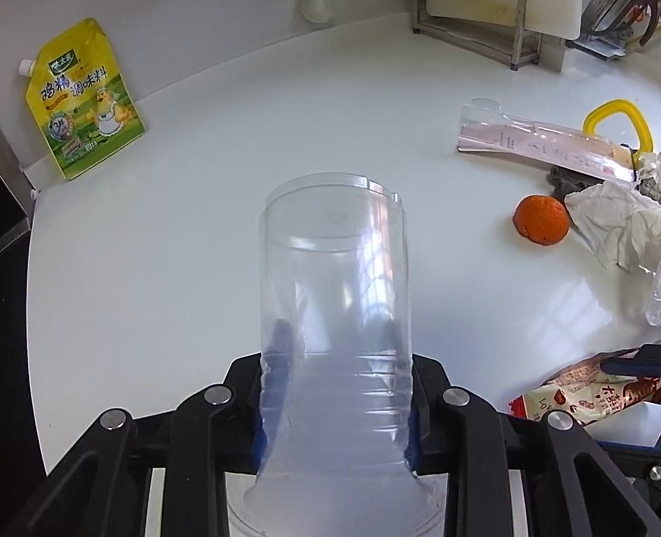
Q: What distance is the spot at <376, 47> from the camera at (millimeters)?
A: The depth is 477 millimeters.
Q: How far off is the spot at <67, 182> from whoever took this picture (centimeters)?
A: Estimated at 34.6 centimeters.
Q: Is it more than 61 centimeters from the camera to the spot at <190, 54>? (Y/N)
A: N
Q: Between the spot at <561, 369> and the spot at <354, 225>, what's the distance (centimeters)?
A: About 16.4 centimeters, straight-line.
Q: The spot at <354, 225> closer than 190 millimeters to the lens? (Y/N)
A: Y
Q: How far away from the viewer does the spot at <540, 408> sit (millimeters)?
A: 138 millimeters.
